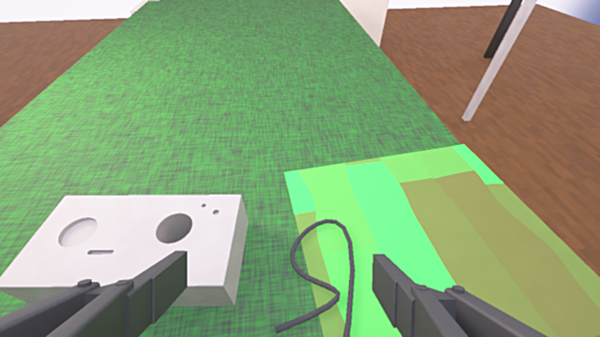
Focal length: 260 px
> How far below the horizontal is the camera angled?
~46 deg
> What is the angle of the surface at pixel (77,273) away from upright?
~90 deg
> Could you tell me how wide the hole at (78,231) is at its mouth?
~3.0 cm
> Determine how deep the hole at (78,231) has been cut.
~0.5 cm
